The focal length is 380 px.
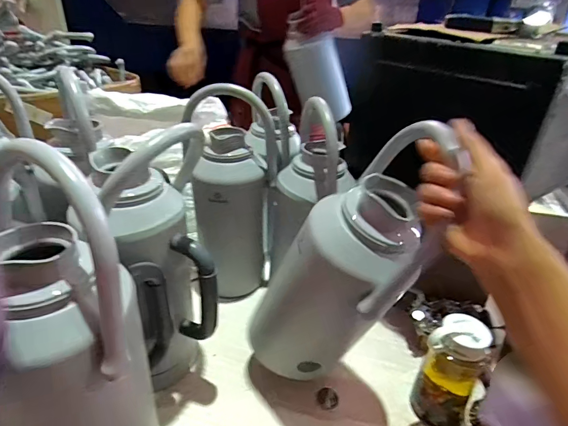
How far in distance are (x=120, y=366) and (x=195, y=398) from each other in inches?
13.26

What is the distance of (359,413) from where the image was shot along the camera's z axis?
68.8cm

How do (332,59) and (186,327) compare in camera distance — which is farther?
(332,59)

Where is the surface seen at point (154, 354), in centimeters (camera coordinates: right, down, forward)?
(-19.3, 21.1, 55.7)

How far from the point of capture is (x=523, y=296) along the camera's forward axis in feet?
1.000

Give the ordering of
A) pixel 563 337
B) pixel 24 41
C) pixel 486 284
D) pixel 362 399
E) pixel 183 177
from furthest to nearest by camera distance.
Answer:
pixel 24 41
pixel 362 399
pixel 183 177
pixel 486 284
pixel 563 337

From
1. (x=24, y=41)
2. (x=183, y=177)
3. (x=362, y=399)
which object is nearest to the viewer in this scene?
(x=183, y=177)

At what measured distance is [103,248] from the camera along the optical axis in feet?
1.019

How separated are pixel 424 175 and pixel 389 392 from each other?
1.526 ft

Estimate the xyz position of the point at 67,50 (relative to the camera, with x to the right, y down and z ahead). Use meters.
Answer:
(-0.675, -0.505, 1.168)

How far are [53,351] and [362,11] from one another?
1.349 m

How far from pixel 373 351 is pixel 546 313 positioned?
0.495 meters

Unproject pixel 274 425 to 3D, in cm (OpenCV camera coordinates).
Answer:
(-1.6, 33.9, 59.9)

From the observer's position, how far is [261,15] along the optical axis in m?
1.254

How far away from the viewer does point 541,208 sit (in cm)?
117.3

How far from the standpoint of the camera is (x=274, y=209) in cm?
77.4

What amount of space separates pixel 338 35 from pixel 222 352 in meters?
1.072

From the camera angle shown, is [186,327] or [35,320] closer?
[35,320]

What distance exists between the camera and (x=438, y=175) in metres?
0.360

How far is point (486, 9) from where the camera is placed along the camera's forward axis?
5.026ft

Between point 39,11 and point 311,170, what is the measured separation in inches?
71.28

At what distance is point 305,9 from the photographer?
1.173m

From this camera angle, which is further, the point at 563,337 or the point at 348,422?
the point at 348,422
